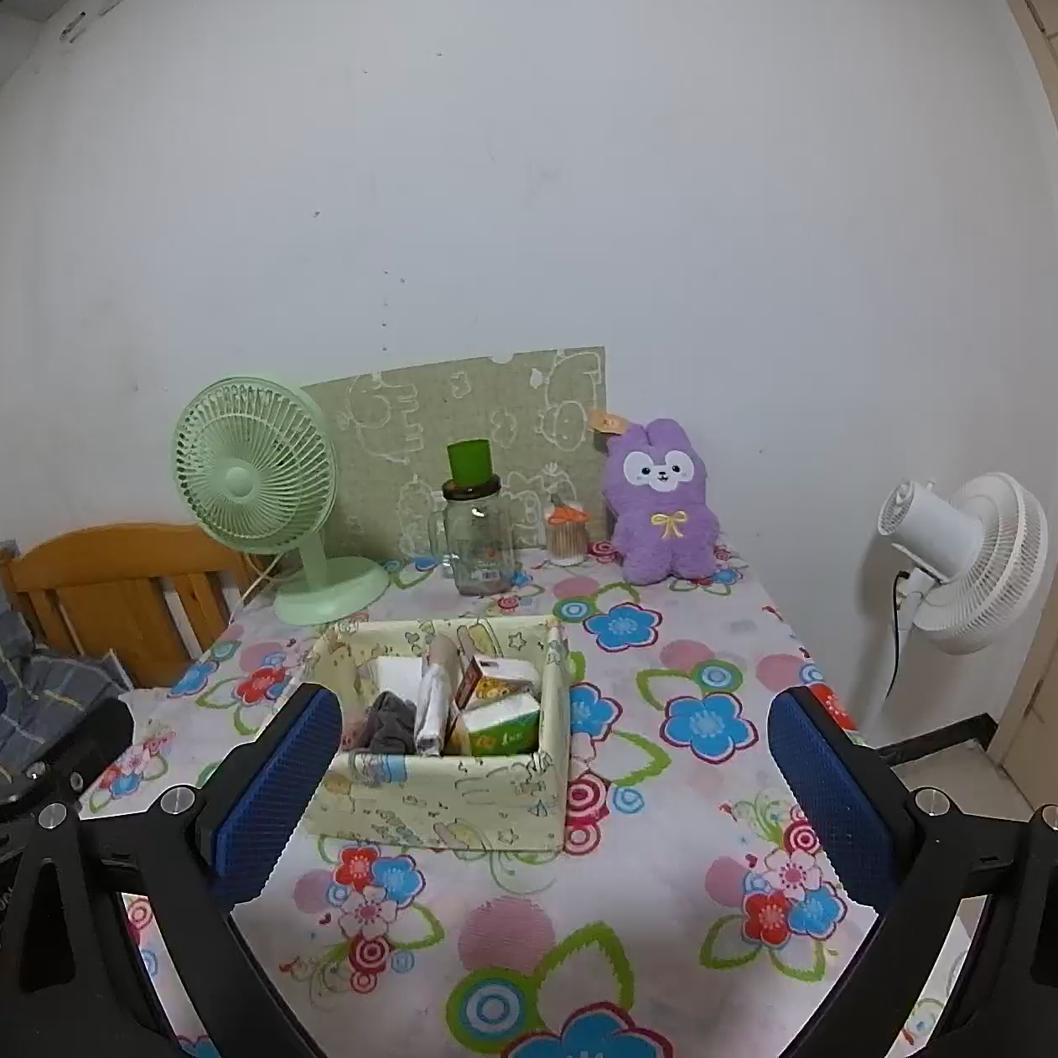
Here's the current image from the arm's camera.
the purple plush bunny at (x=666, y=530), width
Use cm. 12.1 cm
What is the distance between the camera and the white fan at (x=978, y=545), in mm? 559 mm
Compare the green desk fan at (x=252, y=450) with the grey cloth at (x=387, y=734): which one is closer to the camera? The grey cloth
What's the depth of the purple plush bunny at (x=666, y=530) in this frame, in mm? 614 mm
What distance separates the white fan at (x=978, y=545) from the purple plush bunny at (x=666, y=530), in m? 0.480 m
